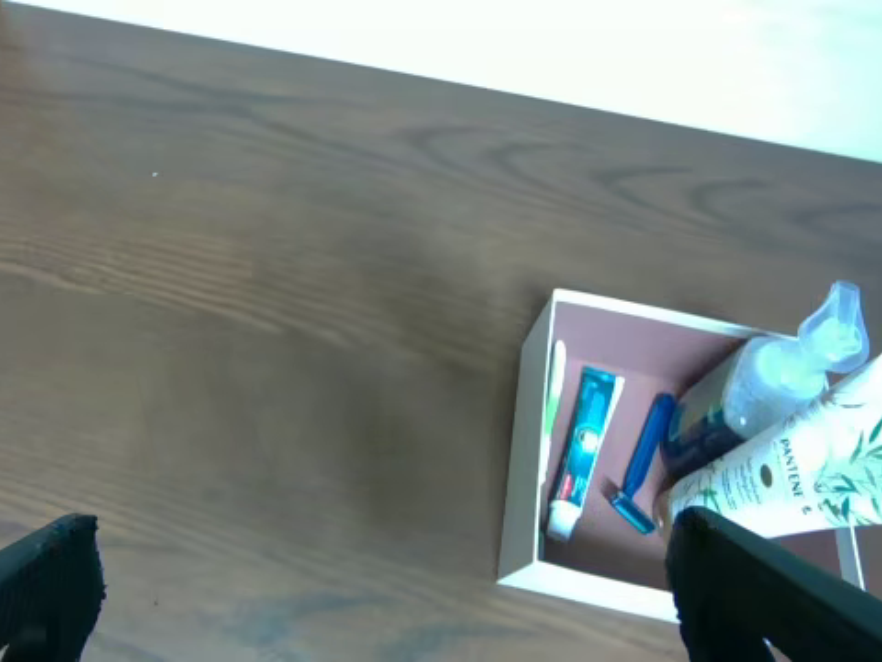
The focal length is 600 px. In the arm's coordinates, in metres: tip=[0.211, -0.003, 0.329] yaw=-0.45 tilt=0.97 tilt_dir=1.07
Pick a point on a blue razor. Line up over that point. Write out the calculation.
Blue razor: pixel (653, 434)
Where the gripper would land: (330, 637)
Offset right in the picture ≈ 0.244 m
Offset up in the picture ≈ 0.143 m
Picture right, in the arm's axes = (cos(yaw), sin(yaw)) = (cos(-0.45), sin(-0.45)) = (0.900, -0.435)
Picture up, in the arm's axes = (-sin(yaw), cos(yaw)) = (0.435, 0.900)
Move = offset right × picture right + offset up × picture up = 0.244 × (0.900, -0.435) + 0.143 × (0.435, 0.900) = (0.282, 0.023) m
Target = tip + move = (0.211, -0.003) + (0.282, 0.023) = (0.493, 0.020) m
Distance to move = √(0.282² + 0.023²) = 0.283 m
Lined up to begin with (within 0.02 m)? 0.283 ≥ 0.02, so no
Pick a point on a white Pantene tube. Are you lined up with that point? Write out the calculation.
White Pantene tube: pixel (844, 467)
Where the gripper would land: (330, 637)
Offset right in the picture ≈ 0.244 m
Offset up in the picture ≈ 0.069 m
Picture right, in the arm's axes = (cos(yaw), sin(yaw)) = (cos(-0.45), sin(-0.45)) = (0.900, -0.435)
Picture up, in the arm's axes = (-sin(yaw), cos(yaw)) = (0.435, 0.900)
Move = offset right × picture right + offset up × picture up = 0.244 × (0.900, -0.435) + 0.069 × (0.435, 0.900) = (0.250, -0.044) m
Target = tip + move = (0.211, -0.003) + (0.250, -0.044) = (0.461, -0.047) m
Distance to move = √(0.250² + (-0.044)²) = 0.254 m
Lined up (within 0.02 m)? 0.254 ≥ 0.02, so no
